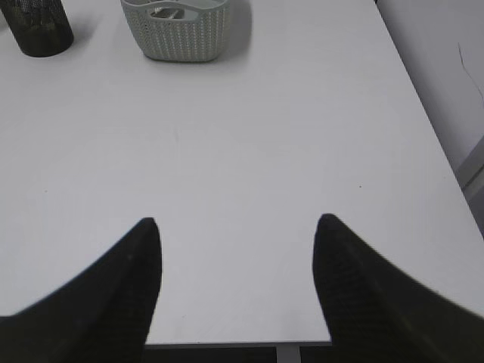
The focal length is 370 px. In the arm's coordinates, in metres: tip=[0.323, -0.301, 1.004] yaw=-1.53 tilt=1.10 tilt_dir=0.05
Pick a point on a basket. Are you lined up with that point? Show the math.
Basket: pixel (178, 28)
Going straight down, the gripper lands: below the picture
Offset right in the picture ≈ -0.073 m
Offset up in the picture ≈ 0.381 m
Picture right, in the arm's axes = (cos(yaw), sin(yaw)) = (cos(-1.53), sin(-1.53)) = (0.041, -0.999)
Picture up, in the arm's axes = (-sin(yaw), cos(yaw)) = (0.999, 0.041)
Move = offset right × picture right + offset up × picture up = -0.073 × (0.041, -0.999) + 0.381 × (0.999, 0.041) = (0.378, 0.089) m
New position = tip + move = (0.323, -0.301) + (0.378, 0.089) = (0.701, -0.212) m
Distance to move = √(0.378² + 0.089²) = 0.388 m
Lined up (within 0.02 m)? 0.388 ≥ 0.02, so no
